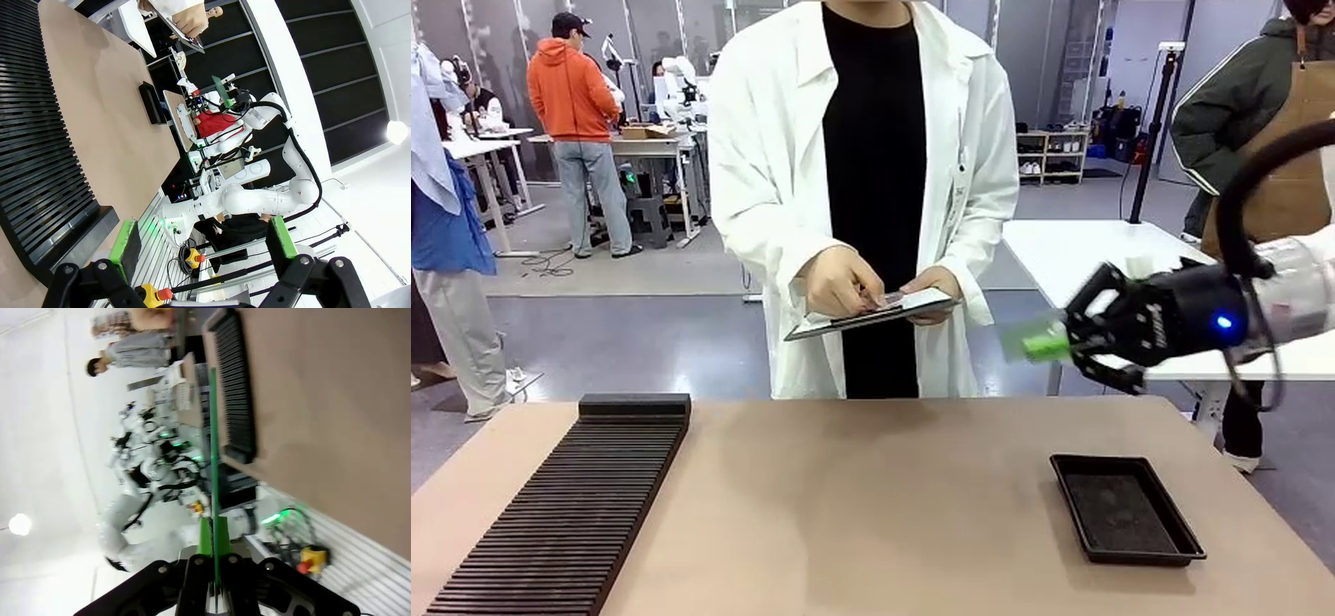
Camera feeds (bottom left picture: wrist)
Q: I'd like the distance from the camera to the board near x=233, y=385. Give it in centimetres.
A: 69.1 centimetres
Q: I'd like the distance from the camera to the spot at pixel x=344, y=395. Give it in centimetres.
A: 33.4 centimetres
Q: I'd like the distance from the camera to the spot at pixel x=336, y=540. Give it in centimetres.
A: 61.1 centimetres
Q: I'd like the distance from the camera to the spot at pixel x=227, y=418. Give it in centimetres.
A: 79.7 centimetres
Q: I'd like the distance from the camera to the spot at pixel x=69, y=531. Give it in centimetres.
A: 447.7 centimetres
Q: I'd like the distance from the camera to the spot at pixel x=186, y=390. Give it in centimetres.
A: 192.5 centimetres
